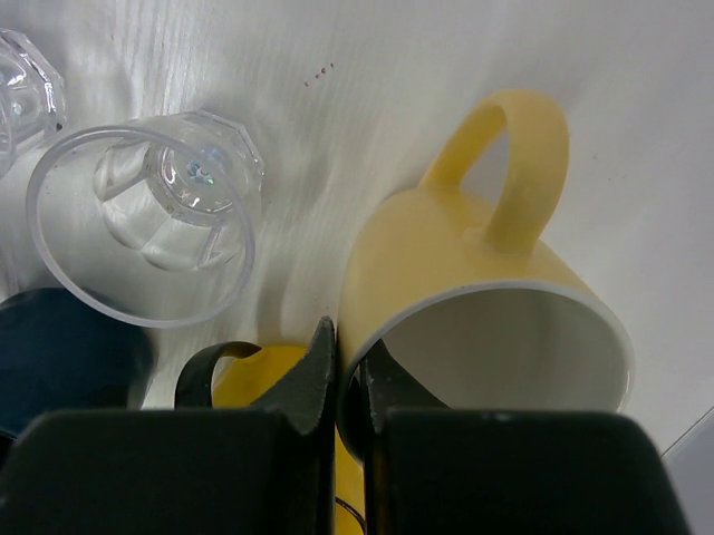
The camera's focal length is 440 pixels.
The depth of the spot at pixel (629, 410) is 27.1 centimetres.
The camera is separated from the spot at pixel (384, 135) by 18.2 centimetres.
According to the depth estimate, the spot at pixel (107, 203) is 19.4 centimetres from the camera.
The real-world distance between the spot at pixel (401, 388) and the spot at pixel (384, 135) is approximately 12.4 centimetres.
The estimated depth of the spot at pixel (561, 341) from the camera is 13.4 centimetres.
